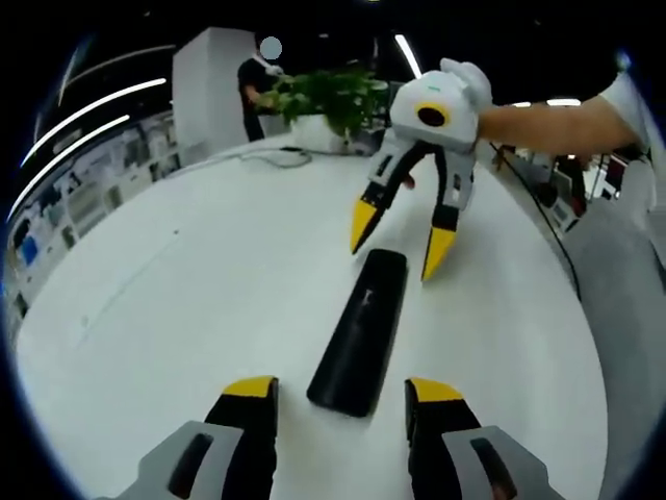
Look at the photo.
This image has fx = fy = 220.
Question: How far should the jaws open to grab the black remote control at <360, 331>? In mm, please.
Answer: 42

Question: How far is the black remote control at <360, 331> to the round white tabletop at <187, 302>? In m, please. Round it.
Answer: 0.17

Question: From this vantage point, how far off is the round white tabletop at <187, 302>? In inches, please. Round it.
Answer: 7

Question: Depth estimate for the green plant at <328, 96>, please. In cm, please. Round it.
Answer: 45

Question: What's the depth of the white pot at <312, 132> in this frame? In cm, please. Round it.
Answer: 58

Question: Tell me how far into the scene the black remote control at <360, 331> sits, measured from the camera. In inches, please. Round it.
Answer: 6

